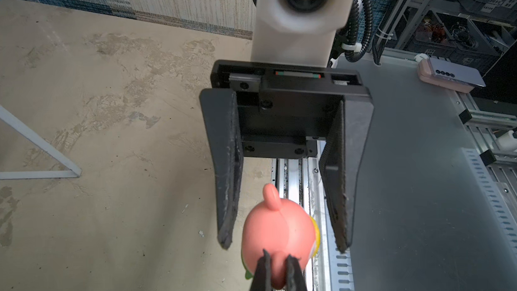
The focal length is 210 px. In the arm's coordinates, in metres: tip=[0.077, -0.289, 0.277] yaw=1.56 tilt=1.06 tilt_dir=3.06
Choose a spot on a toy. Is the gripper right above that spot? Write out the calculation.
Toy: pixel (281, 230)
Going straight down, the gripper lands at: (281, 271)
Offset right in the image ≈ 0.000 m
Offset up in the image ≈ 0.016 m
Image right, in the arm's axes = (cos(yaw), sin(yaw)) = (cos(1.56), sin(1.56)) = (0.011, 1.000)
Image up, in the arm's axes = (-sin(yaw), cos(yaw)) = (-1.000, 0.011)
Move = offset right * image right + offset up * image up = 0.000 * (0.011, 1.000) + 0.016 * (-1.000, 0.011) = (-0.016, 0.000) m
New position = tip + move = (0.077, -0.289) + (-0.016, 0.000) = (0.061, -0.289) m
Length of the move = sqrt((-0.016)^2 + 0.000^2) = 0.016 m
Lined up (within 0.02 m)? 0.016 < 0.02, so yes
